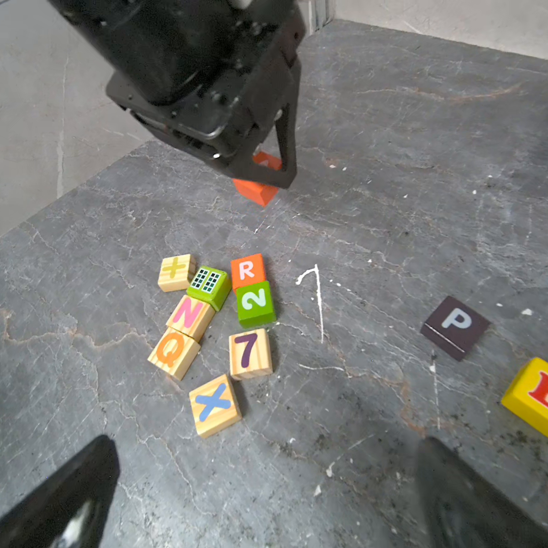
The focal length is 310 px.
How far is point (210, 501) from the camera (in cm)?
19.7
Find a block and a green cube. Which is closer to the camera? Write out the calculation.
Block: pixel (546, 396), depth ~ 17.1 cm
Green cube: pixel (257, 314), depth ~ 24.4 cm
Compare the depths: 17.1 < 24.4
Closer to the camera: block
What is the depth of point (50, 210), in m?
0.423
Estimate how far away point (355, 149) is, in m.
0.349
